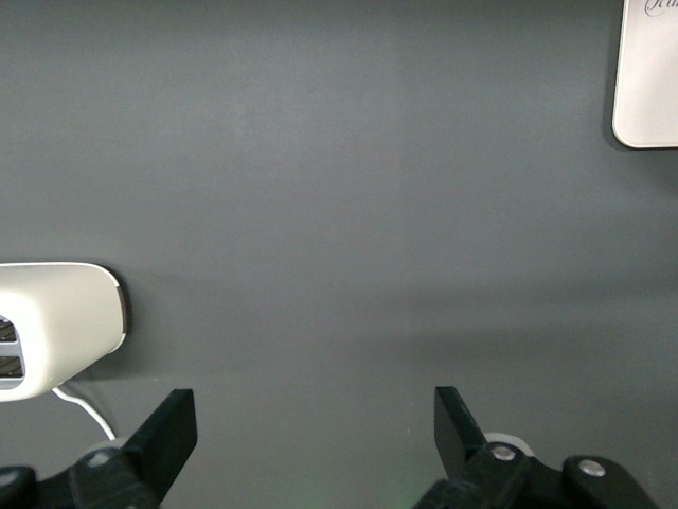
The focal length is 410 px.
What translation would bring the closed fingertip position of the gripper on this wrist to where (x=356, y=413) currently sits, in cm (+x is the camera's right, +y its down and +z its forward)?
(3.1, 16.7, 44.7)

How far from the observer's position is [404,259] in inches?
22.31

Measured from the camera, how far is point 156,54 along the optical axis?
0.53 metres

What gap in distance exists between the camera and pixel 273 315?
0.59 meters

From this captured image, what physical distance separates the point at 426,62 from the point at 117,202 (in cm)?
45.5

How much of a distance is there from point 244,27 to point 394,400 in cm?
54.9

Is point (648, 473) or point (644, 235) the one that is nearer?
point (644, 235)

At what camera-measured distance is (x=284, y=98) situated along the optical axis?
0.53m

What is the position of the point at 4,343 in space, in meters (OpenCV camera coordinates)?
(-0.371, 0.092, 0.447)

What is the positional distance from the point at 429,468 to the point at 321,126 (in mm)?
525

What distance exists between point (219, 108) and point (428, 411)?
1.698 ft

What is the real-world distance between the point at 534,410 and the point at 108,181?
2.262ft

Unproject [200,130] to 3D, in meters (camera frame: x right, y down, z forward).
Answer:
(-0.188, -0.170, 0.544)

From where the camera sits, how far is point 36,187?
56.6 centimetres

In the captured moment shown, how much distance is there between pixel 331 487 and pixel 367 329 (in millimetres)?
265

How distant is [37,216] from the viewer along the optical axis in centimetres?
57.3

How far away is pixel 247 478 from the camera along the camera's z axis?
2.095ft

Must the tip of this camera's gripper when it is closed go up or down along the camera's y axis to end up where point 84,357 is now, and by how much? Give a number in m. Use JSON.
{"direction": "down", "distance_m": 0.058}

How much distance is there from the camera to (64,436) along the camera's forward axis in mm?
636

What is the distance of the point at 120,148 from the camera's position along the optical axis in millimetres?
552

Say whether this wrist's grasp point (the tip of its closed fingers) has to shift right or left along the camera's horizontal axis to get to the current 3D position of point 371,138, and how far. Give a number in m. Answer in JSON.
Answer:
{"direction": "right", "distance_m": 0.048}

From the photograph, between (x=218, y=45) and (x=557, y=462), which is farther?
(x=557, y=462)

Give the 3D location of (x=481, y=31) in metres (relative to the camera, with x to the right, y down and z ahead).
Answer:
(0.174, -0.285, 0.510)

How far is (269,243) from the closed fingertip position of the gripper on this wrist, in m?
0.42
